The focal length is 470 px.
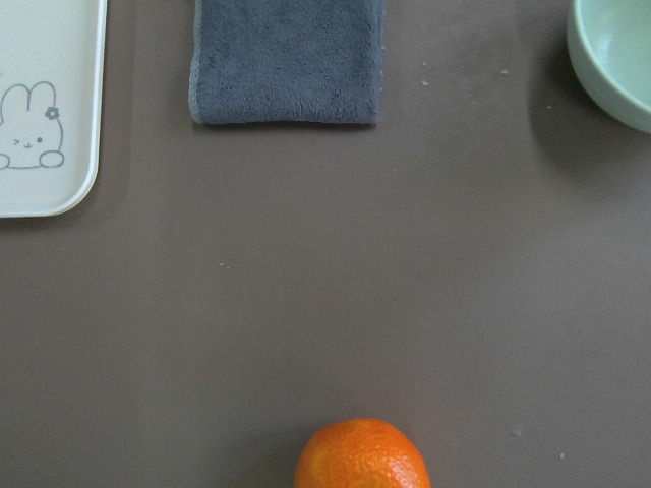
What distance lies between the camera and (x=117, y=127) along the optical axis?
326 millimetres

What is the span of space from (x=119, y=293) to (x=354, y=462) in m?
0.185

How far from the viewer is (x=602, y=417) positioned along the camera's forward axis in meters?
0.269

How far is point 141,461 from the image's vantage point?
0.294m

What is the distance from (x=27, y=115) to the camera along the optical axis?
0.333 meters

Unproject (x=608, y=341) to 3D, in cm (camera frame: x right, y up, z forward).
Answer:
(16.5, -5.8, 27.4)

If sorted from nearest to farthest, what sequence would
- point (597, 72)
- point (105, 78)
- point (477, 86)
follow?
point (597, 72), point (477, 86), point (105, 78)

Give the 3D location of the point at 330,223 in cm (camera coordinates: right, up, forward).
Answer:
(0.2, 1.2, 30.1)

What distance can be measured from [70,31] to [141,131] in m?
0.097

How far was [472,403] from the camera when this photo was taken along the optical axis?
27.8cm

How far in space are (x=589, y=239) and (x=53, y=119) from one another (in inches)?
14.31

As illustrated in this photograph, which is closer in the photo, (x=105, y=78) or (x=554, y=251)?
(x=554, y=251)

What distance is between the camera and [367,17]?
30.4 centimetres

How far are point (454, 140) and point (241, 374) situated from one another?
200mm

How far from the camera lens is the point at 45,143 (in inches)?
12.91

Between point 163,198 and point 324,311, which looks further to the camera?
point 163,198

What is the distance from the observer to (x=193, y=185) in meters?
0.314

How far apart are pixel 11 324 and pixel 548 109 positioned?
378 millimetres

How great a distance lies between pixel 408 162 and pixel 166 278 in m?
0.174

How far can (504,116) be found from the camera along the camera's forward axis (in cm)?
29.8

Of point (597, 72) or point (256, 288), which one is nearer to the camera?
point (597, 72)

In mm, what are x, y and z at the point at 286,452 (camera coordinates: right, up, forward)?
(-24, -128, 285)

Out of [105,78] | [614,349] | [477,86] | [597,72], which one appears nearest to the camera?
[597,72]
